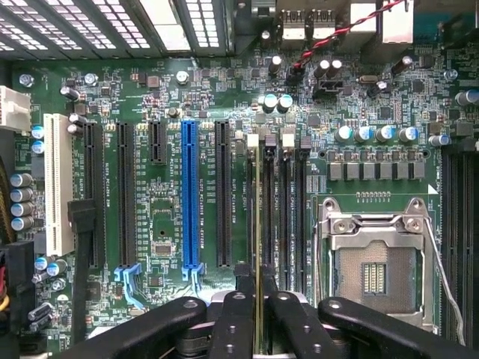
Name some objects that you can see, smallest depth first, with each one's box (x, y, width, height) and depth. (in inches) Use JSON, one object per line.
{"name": "black expansion slot", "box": [295, 136, 16, 157], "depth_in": 6.8}
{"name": "white plastic connector", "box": [43, 114, 31, 142], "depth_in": 6.9}
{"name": "silver cylindrical capacitor", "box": [391, 55, 22, 21], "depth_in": 7.0}
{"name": "silver cylindrical capacitor", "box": [60, 86, 20, 16], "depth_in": 7.1}
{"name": "silver cylindrical capacitor", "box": [353, 126, 17, 17], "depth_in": 7.1}
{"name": "silver cylindrical capacitor", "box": [375, 125, 19, 17], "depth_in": 7.1}
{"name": "silver cylindrical capacitor", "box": [398, 126, 20, 16], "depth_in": 7.1}
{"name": "silver cylindrical capacitor", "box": [334, 126, 18, 16], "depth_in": 7.1}
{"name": "silver cylindrical capacitor", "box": [277, 94, 16, 20], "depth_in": 7.1}
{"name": "silver cylindrical capacitor", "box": [428, 135, 22, 12], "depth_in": 7.1}
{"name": "black expansion slot", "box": [116, 123, 21, 143], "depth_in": 7.1}
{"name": "black expansion slot", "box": [148, 119, 20, 46], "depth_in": 7.2}
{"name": "black expansion slot", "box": [83, 123, 23, 146], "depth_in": 7.2}
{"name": "silver cylindrical capacitor", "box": [10, 173, 23, 15], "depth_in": 7.2}
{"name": "black expansion slot", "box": [215, 120, 17, 146], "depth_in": 7.2}
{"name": "silver cylindrical capacitor", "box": [10, 188, 24, 15], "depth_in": 7.2}
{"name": "silver cylindrical capacitor", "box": [10, 202, 24, 15], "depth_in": 7.2}
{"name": "silver cylindrical capacitor", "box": [46, 260, 21, 17], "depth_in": 7.3}
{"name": "silver cylindrical capacitor", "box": [27, 302, 26, 20], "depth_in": 7.5}

